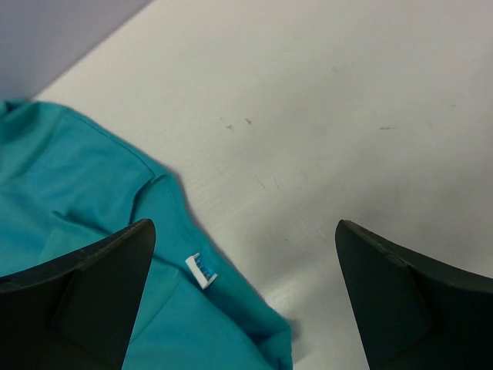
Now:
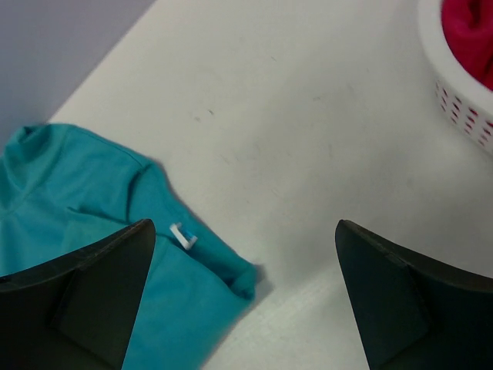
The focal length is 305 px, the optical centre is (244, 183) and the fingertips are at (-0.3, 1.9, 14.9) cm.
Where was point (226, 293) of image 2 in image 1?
[251, 352]
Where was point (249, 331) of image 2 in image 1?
out of view
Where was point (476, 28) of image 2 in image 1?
out of view
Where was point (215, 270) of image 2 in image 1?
[237, 319]
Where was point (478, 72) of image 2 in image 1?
out of view
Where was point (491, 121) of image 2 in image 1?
out of view
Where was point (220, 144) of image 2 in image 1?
[257, 164]
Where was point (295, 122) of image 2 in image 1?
[354, 152]
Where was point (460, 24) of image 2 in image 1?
out of view
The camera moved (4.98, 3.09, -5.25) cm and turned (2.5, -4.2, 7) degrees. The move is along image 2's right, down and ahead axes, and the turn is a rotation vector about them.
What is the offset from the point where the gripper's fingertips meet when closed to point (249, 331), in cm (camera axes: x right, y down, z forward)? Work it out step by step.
In image 1: out of view, so can't triangulate
Depth by eye ≈ 25.0 cm
Right of the camera = (x − centre x) × depth / focal length = (249 − 244) × 25.0 / 305 = 0.4 cm
Down from the camera = (y − centre y) × depth / focal length = (331 − 183) × 25.0 / 305 = 12.1 cm
Offset = (right, down, depth) − fingertips = (0.4, 12.1, 25.0) − (-0.3, 1.9, 14.9) = (0.7, 10.2, 10.1) cm
If I closed now, would that point be between the fingertips? no
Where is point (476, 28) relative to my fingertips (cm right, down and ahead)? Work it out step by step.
In image 1: out of view, so can't triangulate
Depth by eye ≈ 16.0 cm
Right of the camera ≈ 12.3 cm
Down from the camera ≈ -8.3 cm
Offset = (right, down, depth) − fingertips = (12.3, -8.3, 16.0) − (-0.3, 1.9, 14.9) = (12.6, -10.2, 1.1) cm
If I closed now, would that point be between the fingertips? no
